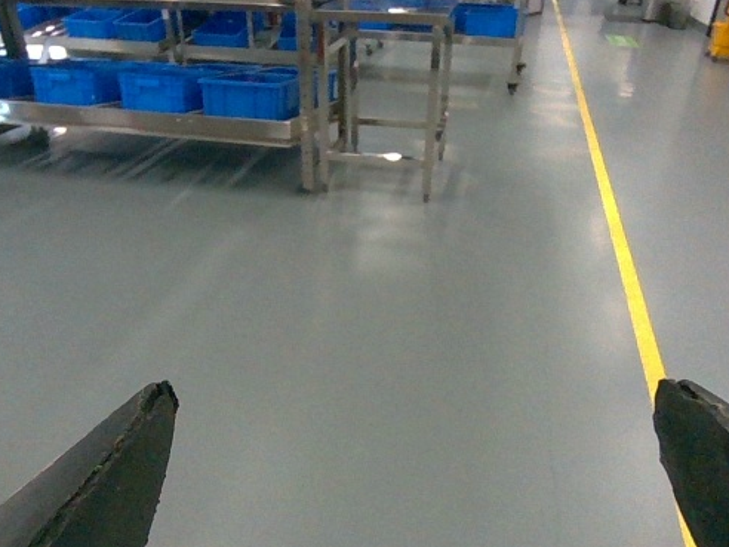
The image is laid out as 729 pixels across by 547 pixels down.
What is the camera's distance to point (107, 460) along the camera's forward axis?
3.04 inches

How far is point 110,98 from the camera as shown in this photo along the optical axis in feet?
9.02

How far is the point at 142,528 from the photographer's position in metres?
0.09

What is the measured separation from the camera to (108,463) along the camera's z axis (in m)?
0.08

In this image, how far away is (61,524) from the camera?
6.7cm

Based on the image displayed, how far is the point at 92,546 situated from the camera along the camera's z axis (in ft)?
0.24

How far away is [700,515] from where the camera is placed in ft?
0.29

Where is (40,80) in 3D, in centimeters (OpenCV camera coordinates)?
(-145.4, -86.6, 264.9)

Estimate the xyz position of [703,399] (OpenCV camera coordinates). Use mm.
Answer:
(52, 19, 91)

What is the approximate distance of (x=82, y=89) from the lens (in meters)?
2.62

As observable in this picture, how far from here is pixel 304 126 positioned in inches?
100.04

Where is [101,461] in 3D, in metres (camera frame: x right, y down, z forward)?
(-0.034, 0.024, 0.077)
